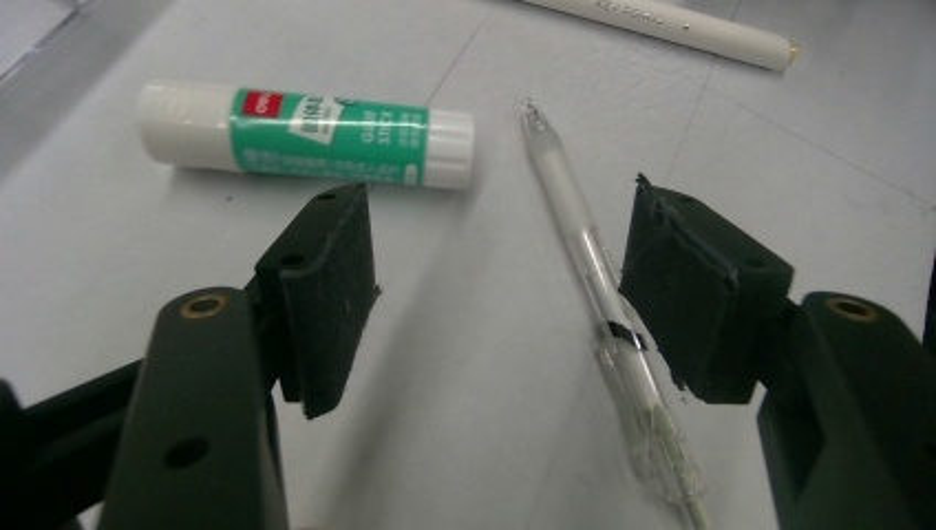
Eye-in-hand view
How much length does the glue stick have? Approximately 9.5 centimetres.
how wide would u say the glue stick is About 2.4 centimetres across.
